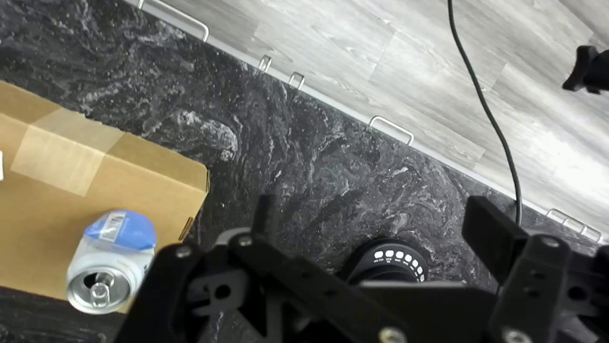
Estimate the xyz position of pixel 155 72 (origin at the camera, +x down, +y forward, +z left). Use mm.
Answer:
(-129, 451, 195)

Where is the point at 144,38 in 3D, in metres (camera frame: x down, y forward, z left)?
(-0.167, 0.437, 0.203)

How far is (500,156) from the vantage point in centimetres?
167.4

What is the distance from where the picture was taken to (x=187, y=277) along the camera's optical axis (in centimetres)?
9.6

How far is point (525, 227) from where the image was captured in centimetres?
73.6

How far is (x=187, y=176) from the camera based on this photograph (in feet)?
1.472

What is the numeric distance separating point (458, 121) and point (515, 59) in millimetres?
352

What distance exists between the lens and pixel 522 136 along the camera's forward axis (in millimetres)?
1682

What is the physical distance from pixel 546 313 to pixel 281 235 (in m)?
0.521

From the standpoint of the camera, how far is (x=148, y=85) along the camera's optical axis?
455 mm

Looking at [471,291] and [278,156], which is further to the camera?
[278,156]

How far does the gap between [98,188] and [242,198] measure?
0.199 m

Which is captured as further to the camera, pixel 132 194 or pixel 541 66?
pixel 541 66

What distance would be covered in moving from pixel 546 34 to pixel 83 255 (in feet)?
6.051

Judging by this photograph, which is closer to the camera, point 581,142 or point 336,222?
point 336,222

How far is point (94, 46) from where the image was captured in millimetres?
427

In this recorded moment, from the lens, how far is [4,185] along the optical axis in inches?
15.08

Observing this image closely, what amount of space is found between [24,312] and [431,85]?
1449mm

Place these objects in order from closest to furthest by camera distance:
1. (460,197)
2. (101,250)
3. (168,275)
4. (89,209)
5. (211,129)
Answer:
(168,275)
(101,250)
(89,209)
(211,129)
(460,197)

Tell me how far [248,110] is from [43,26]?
25.5 cm

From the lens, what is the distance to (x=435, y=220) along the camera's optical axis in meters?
0.644

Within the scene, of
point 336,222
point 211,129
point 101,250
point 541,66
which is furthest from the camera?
point 541,66

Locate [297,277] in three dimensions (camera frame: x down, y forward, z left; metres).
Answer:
(0.027, 0.090, 0.002)
